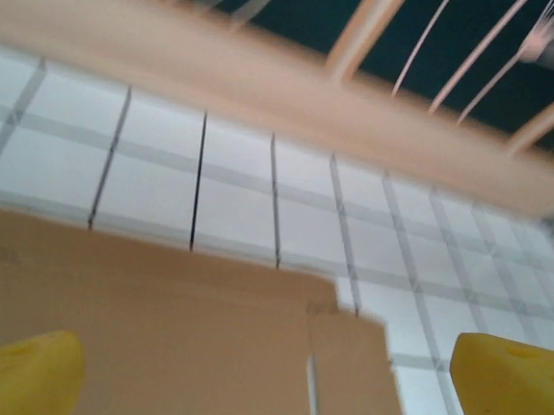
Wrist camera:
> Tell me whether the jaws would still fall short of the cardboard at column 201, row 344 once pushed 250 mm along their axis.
No
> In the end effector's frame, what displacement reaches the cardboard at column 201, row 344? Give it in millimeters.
Left by 55 mm / down by 184 mm / forward by 182 mm
